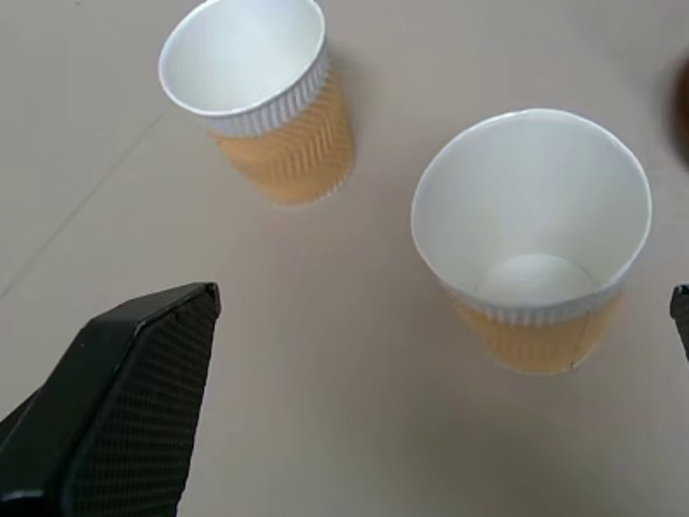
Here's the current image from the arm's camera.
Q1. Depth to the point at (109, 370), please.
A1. ~7.0 cm.

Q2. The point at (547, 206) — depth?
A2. ~24.3 cm.

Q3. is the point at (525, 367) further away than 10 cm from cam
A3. Yes.

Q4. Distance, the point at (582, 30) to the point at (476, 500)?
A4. ~23.1 cm.

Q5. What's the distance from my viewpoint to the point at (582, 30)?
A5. ~33.3 cm.

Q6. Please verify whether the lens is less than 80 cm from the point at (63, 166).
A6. Yes.

